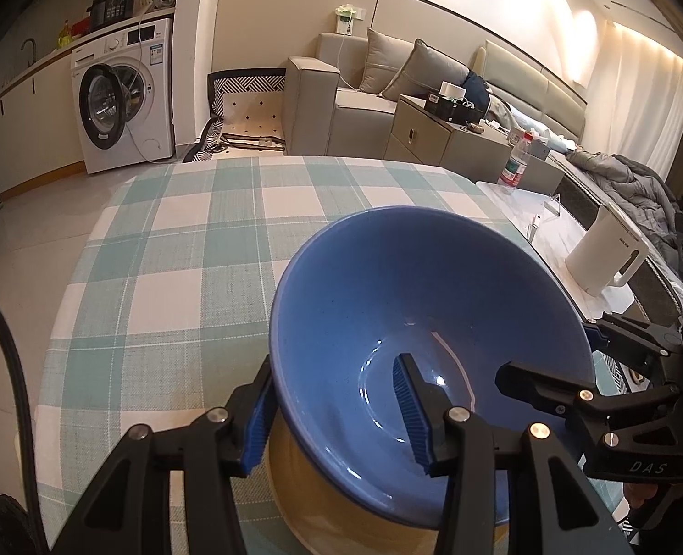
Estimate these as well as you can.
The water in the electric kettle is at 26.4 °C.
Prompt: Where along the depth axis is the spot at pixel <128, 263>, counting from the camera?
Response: roughly 9.8 in

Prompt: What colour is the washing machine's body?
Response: The washing machine's body is white.

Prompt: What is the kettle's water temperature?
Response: The water in the kettle is at 26.4 °C.

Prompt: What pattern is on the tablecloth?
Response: The tablecloth has a checked pattern.

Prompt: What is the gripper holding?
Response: A blue bowl

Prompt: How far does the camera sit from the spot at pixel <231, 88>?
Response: roughly 58.5 in

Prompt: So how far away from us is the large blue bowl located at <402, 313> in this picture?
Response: roughly 7.2 in

